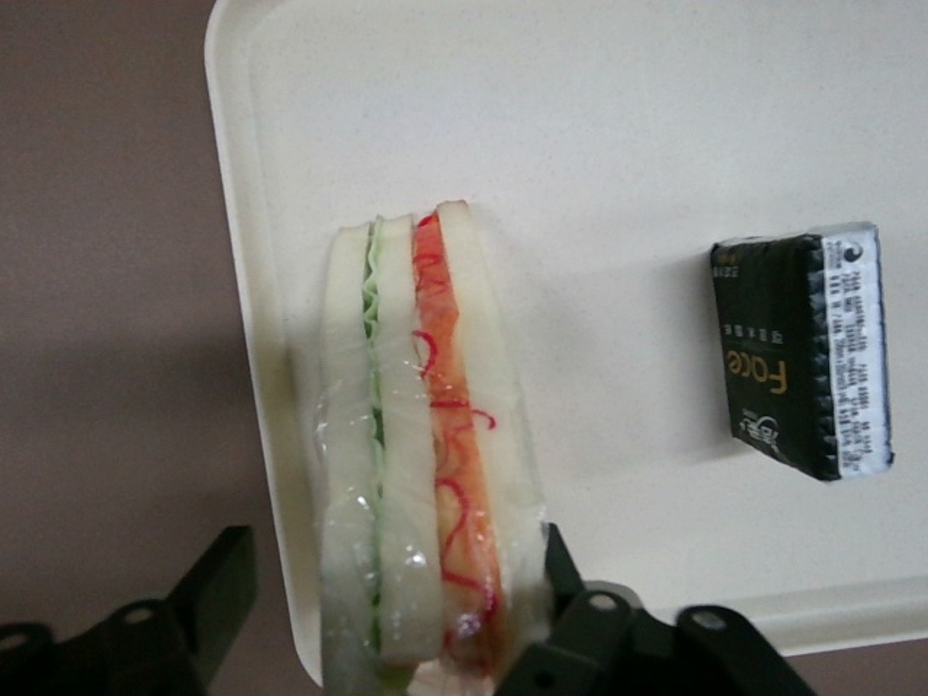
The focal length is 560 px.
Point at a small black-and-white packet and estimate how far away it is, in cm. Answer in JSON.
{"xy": [801, 353], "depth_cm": 16.4}
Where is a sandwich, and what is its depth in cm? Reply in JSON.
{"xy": [422, 495], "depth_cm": 12.5}
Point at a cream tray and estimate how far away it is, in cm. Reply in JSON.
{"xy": [609, 174], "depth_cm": 20.3}
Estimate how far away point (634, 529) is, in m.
0.222
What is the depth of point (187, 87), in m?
0.193
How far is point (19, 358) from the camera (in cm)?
20.2
